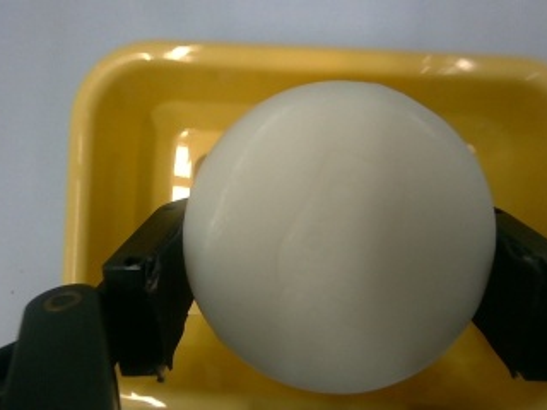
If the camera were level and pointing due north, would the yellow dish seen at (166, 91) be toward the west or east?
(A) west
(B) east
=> (A) west
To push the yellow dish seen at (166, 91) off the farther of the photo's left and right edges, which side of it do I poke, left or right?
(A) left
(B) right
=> (A) left
